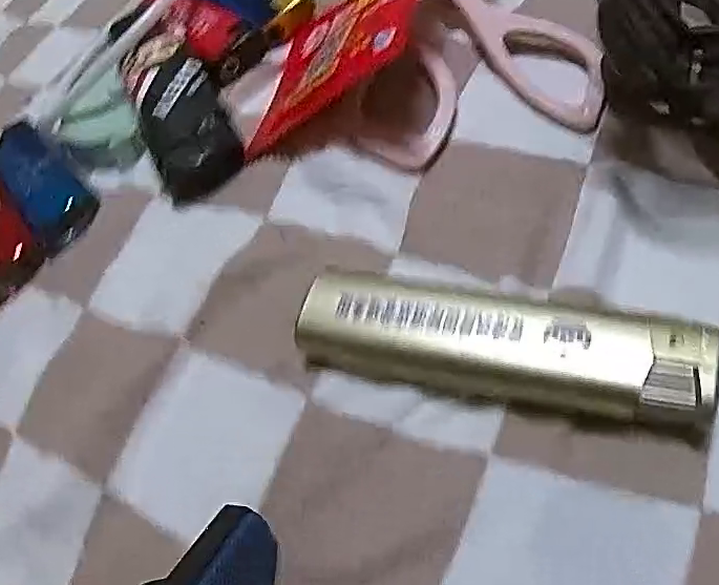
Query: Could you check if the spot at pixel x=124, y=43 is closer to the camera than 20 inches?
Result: yes
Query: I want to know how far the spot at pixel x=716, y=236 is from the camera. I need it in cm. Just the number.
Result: 12.6
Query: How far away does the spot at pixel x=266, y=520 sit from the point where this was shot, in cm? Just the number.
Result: 11.8
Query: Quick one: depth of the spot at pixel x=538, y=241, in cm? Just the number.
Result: 13.7
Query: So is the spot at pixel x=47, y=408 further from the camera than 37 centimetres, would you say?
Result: no
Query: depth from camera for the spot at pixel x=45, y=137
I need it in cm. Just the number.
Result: 20.6
